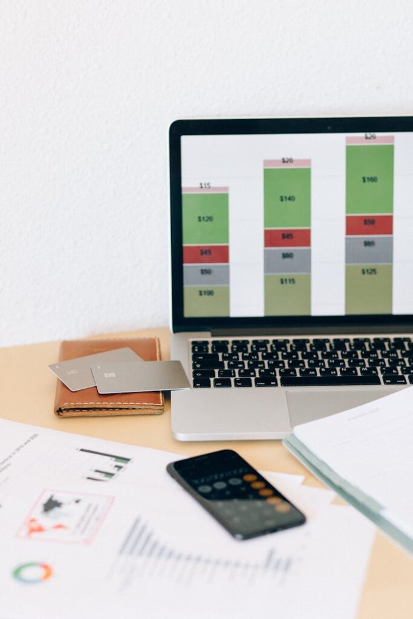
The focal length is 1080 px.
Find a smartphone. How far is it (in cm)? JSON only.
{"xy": [236, 494], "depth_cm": 81.3}
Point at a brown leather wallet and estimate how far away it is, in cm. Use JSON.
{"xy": [107, 402], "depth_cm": 94.9}
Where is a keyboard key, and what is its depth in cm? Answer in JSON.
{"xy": [328, 381], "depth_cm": 96.9}
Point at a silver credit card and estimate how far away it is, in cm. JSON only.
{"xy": [138, 377], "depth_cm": 99.4}
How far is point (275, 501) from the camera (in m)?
0.804
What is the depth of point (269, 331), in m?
1.073
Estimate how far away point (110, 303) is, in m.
1.146
